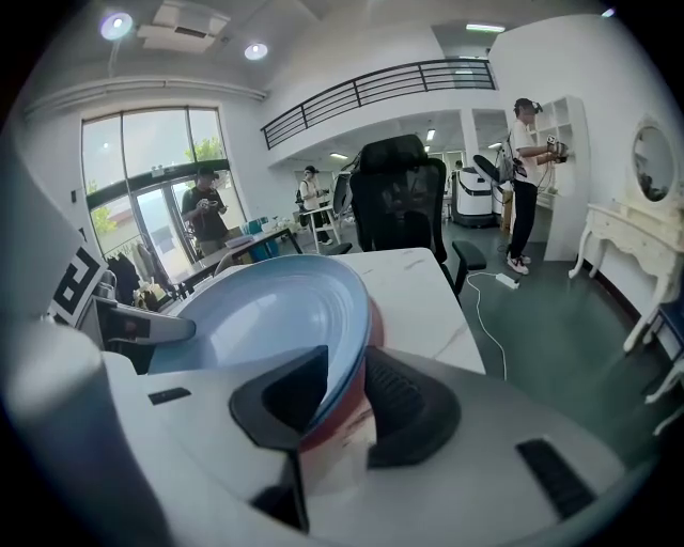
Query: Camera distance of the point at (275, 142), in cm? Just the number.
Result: 386
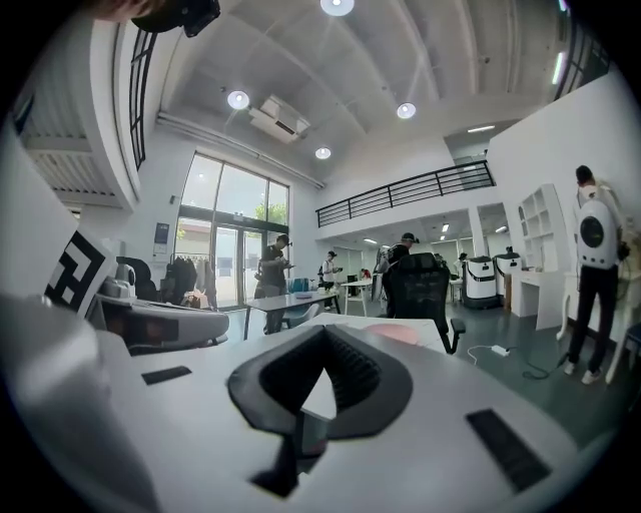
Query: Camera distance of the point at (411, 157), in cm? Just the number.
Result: 390
